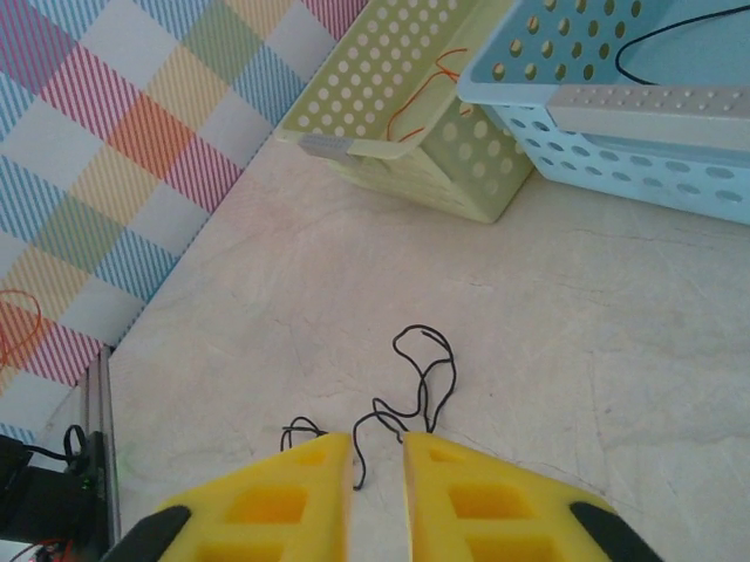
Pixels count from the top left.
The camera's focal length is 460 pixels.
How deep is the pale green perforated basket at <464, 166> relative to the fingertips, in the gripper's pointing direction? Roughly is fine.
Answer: 7 inches
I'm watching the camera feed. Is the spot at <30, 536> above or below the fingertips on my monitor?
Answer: Below
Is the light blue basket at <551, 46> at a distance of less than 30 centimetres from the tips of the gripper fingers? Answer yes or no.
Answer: Yes
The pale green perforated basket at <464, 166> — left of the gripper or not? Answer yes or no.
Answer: No
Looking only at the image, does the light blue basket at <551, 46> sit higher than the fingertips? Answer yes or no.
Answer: Yes
